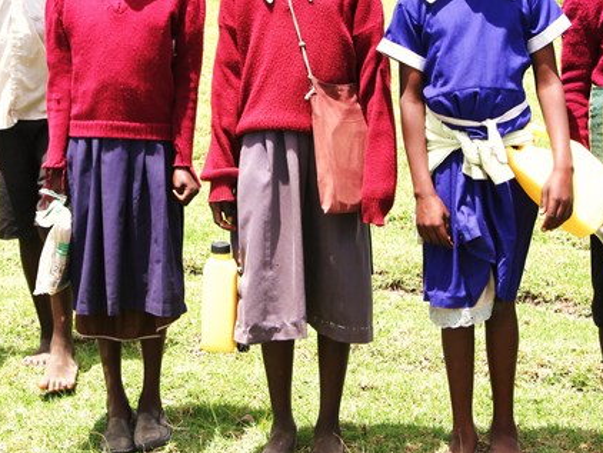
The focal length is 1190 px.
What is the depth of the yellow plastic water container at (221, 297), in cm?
332.2
